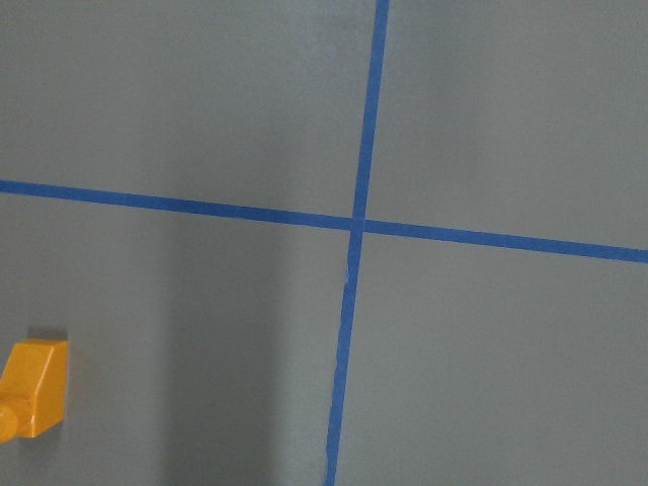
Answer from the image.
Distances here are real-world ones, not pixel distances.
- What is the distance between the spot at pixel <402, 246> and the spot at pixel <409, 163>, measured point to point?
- The distance is about 6.5 cm.
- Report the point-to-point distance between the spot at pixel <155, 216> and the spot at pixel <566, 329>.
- About 33.3 cm, straight-line.
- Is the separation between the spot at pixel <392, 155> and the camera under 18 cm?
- No.
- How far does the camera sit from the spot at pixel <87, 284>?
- It's roughly 37.1 cm from the lens.
